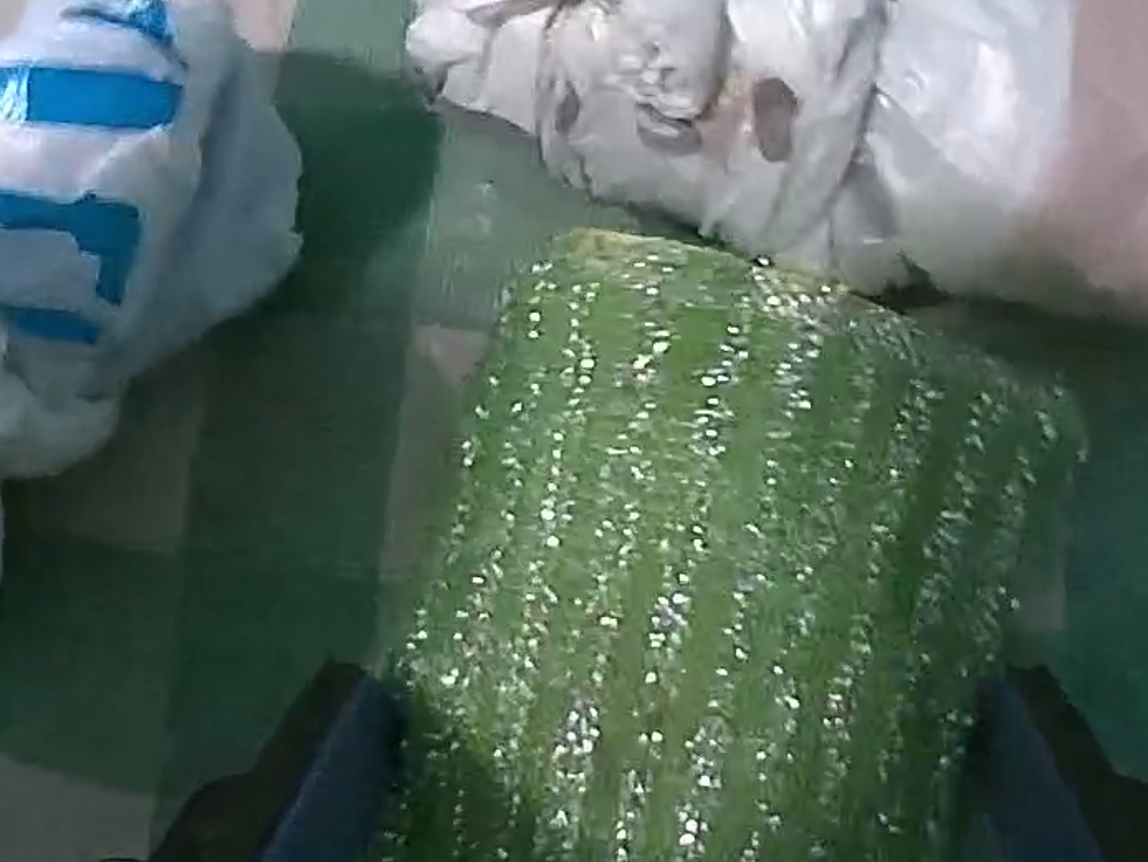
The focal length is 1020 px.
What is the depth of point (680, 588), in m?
0.108
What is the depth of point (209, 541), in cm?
13.0
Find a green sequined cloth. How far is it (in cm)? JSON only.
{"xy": [708, 626], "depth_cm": 10.7}
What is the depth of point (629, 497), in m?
0.111
